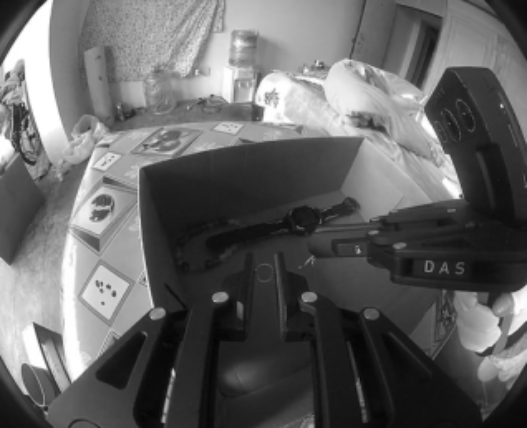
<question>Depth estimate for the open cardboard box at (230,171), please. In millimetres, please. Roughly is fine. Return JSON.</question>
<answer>{"result_mm": 219}</answer>
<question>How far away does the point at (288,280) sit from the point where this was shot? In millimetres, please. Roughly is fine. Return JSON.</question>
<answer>{"result_mm": 94}</answer>
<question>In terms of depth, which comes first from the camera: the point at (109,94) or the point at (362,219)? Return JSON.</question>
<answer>{"result": "point at (362,219)"}</answer>
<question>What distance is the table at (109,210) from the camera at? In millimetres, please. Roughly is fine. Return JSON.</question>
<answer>{"result_mm": 250}</answer>
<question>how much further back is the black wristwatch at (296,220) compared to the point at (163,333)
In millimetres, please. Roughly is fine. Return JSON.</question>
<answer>{"result_mm": 213}</answer>
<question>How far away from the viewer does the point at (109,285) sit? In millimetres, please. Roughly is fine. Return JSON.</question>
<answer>{"result_mm": 180}</answer>
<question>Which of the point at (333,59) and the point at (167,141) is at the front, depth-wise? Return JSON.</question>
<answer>{"result": "point at (167,141)"}</answer>
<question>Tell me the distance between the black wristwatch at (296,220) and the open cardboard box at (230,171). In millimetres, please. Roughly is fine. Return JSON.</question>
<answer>{"result_mm": 112}</answer>
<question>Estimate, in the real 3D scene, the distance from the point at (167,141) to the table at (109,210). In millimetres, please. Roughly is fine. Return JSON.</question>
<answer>{"result_mm": 206}</answer>
